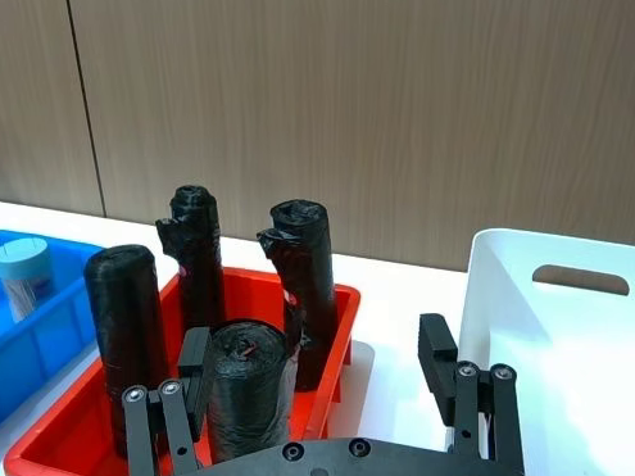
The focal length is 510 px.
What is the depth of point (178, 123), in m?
0.666
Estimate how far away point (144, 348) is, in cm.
33.9
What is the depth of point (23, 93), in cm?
72.5
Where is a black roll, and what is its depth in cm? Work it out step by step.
Pixel: (119, 273)
Edge pixels: (100, 354), (164, 344)
Size in pixels = √((164 - 100)² + (354 - 344)²) = 65 px
Real size ≈ 4.1 cm
Depth = focal length × real size / size in pixels = 510 × 4.1 / 65 = 32.2 cm
